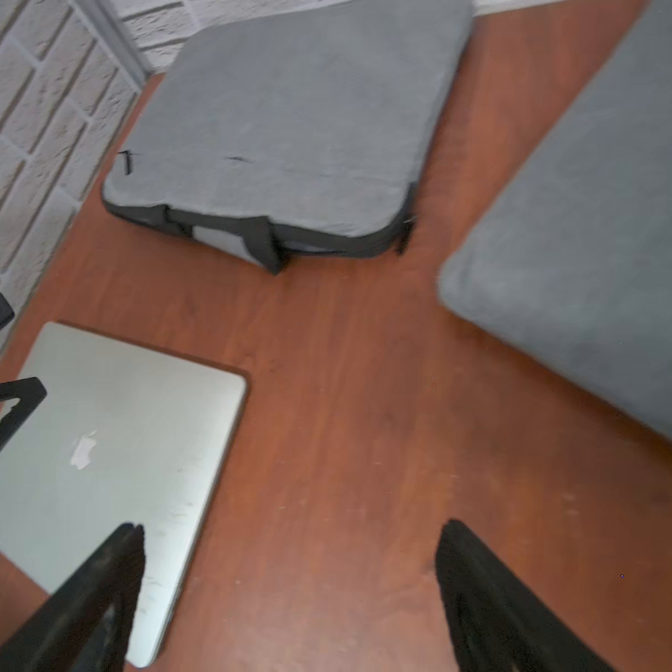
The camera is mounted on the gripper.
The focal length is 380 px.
The off-center distance of the silver laptop seen at [114, 456] from the gripper centerline is eighteen centimetres left.
Along the tool axis, the silver laptop seen at [114, 456] sits beyond the tool tip by twenty-one centimetres.
